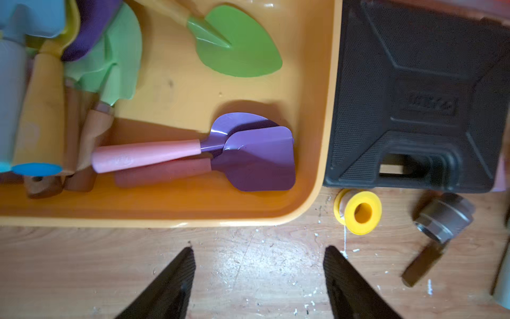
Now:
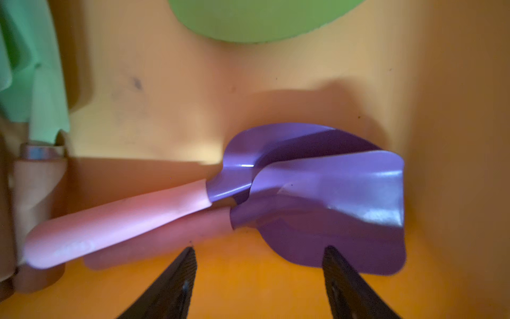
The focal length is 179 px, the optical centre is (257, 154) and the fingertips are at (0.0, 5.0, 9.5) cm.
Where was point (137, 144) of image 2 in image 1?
[161, 115]
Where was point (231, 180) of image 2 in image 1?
[213, 140]
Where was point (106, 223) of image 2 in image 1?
[141, 149]
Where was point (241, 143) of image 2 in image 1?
[221, 121]
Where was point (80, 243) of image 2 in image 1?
[125, 158]
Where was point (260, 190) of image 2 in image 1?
[228, 148]
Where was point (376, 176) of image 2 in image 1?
[281, 140]
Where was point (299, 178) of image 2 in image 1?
[248, 140]
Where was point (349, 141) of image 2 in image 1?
[272, 124]
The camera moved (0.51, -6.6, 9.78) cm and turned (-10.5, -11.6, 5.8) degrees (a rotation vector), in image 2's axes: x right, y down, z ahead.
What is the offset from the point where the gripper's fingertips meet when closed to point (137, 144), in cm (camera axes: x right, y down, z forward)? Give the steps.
In image 1: (161, 115)
Lens distortion: small
With the camera's turn undone = (161, 115) rotated by (10.5, 11.6, -5.8) degrees = (195, 92)
Parallax in x = 195 - 137 = 58 px
Pixels from centre = 195 - 257 = -62 px
Depth = (focal length * move right - pixels from centre * move ahead) / parallax = (179 * 0.51 - (-62) * 9.78) / 58 = (91.29 - (-606.36)) / 58 = 697.65 / 58 = 12.0 cm
Right of the camera = (x - centre x) * depth / focal length = (137 - 257) * 12.0 / 179 = -8.0 cm
Down from the camera = (y - centre y) * depth / focal length = (144 - 154) * 12.0 / 179 = -0.7 cm
Offset = (right, down, depth) - fingertips = (-8.0, -0.7, 12.0) - (0.0, 5.0, 9.5) = (-8.0, -5.7, 2.5) cm
Between the fingers? no
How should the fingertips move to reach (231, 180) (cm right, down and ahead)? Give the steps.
In image 1: (213, 140)
Lens distortion: small
With the camera's turn undone = (213, 140) rotated by (10.5, 11.6, -5.8) degrees = (247, 110)
Parallax in y = 110 - 180 = -70 px
Pixels from centre = 110 - 154 = -44 px
Depth = (focal length * move down - pixels from centre * move ahead) / parallax = (179 * (-6.6) - (-44) * 9.78) / (-70) = (-1181.4 - (-430.32)) / (-70) = -751.08 / (-70) = 10.7 cm
Right of the camera: about -1.6 cm
Down from the camera: about 1.4 cm
Offset = (right, down, depth) - fingertips = (-1.6, 1.4, 10.7) - (0.0, 5.0, 9.5) = (-1.6, -3.6, 1.2) cm
Between the fingers? no
